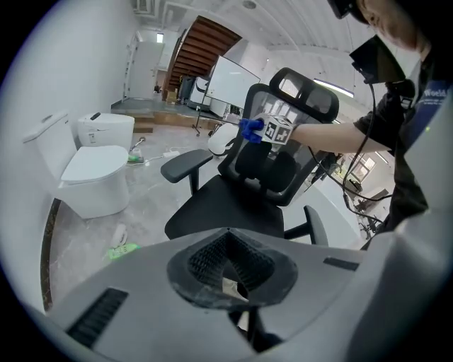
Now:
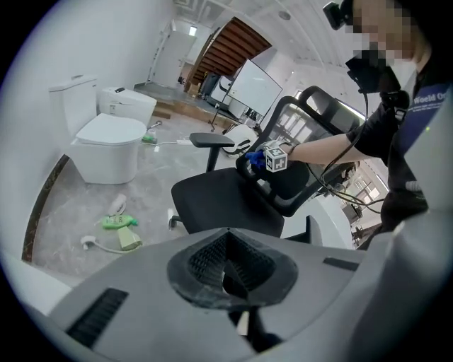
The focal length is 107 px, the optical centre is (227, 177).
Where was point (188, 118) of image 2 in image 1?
[171, 127]
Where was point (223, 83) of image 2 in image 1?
[199, 84]
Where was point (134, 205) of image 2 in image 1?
[134, 231]
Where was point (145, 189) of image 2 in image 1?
[142, 212]
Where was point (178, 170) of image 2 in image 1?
[171, 185]
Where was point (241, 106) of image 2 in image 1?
[222, 104]
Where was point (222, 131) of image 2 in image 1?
[208, 133]
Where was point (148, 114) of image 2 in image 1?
[129, 135]
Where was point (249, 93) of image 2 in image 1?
[228, 89]
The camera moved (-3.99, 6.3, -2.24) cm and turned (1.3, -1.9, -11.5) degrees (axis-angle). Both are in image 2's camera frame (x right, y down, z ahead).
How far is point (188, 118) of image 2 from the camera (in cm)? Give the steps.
In image 1: (171, 127)
Lens distortion: too large to triangulate
Estimated depth ≈ 216.9 cm
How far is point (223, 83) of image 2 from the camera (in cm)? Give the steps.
In image 1: (199, 84)
Lens distortion: too large to triangulate
Estimated depth ≈ 259.4 cm
